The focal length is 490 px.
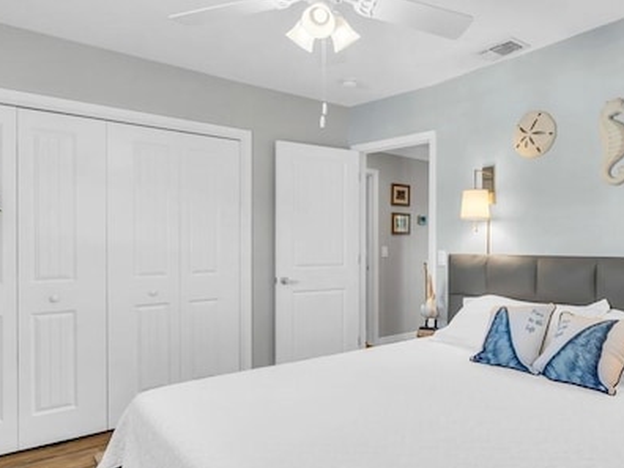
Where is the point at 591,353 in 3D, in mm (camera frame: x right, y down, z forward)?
(1168, 501, 1893)

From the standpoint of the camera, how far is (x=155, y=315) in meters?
3.60

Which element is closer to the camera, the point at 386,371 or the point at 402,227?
the point at 386,371

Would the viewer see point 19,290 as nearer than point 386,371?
No

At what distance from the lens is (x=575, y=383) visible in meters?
1.90

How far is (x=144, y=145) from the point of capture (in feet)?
11.7

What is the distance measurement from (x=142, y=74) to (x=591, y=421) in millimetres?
3386

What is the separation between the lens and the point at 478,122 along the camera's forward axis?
3.39 meters

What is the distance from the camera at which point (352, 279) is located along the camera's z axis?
170 inches

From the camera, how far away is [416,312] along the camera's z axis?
5854 millimetres

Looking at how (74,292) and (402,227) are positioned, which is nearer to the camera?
(74,292)

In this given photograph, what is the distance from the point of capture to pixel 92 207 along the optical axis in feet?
11.2

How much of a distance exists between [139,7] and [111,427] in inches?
103

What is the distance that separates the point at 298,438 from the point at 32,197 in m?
2.50

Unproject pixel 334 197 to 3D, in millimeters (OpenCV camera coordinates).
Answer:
(215, -309, 4246)

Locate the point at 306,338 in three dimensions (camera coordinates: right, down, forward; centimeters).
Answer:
(-3, 86, 408)

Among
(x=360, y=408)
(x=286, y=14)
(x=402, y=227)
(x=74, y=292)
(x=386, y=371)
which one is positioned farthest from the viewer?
(x=402, y=227)

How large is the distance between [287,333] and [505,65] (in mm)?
2578

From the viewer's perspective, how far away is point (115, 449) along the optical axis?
2.02 m

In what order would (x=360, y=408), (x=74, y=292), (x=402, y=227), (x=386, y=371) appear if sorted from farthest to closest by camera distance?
(x=402, y=227) > (x=74, y=292) > (x=386, y=371) > (x=360, y=408)

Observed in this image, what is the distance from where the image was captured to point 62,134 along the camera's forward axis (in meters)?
3.32

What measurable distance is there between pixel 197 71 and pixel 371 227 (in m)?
2.59

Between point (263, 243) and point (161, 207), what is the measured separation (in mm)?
836
